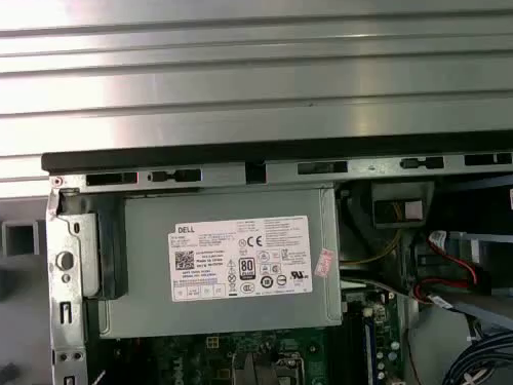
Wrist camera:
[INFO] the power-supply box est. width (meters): 0.08
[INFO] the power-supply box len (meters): 0.12
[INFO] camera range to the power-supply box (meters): 0.22
